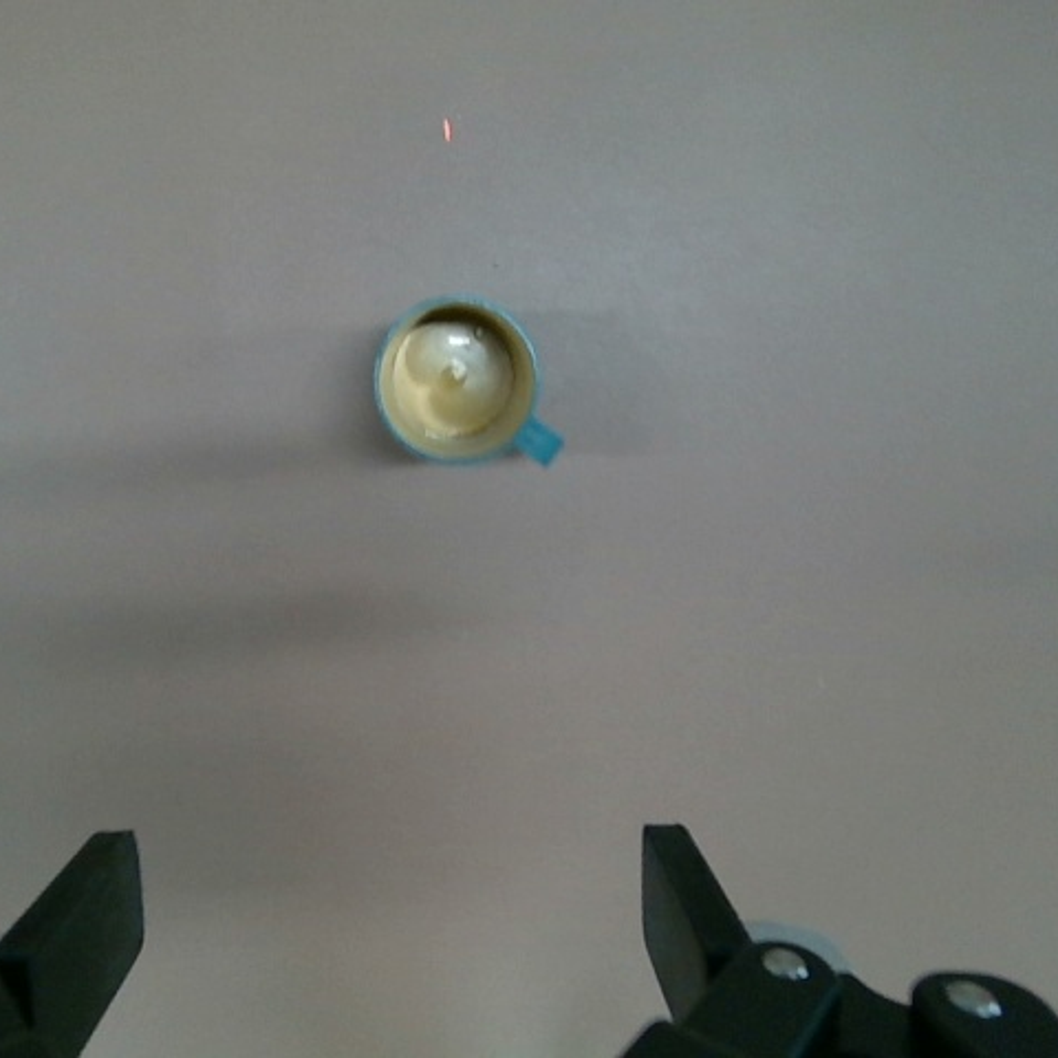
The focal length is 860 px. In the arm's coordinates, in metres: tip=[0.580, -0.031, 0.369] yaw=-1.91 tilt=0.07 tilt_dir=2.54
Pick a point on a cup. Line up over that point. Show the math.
Cup: pixel (455, 382)
Spot straight below the gripper: (436, 516)
Offset right in the image ≈ 0.012 m
Offset up in the image ≈ 0.083 m
Image right, in the arm's axes = (cos(yaw), sin(yaw)) = (cos(-1.91), sin(-1.91)) = (-0.333, -0.943)
Image up, in the arm's axes = (-sin(yaw), cos(yaw)) = (0.943, -0.333)
Move = offset right · image right + offset up · image up = 0.012 · (-0.333, -0.943) + 0.083 · (0.943, -0.333) = (0.074, -0.039) m
Goal = tip + move = (0.580, -0.031) + (0.074, -0.039) = (0.654, -0.070) m
Distance to move = √(0.074² + (-0.039)²) = 0.084 m
Lined up before moving (within 0.02 m)? 0.084 ≥ 0.02, so no
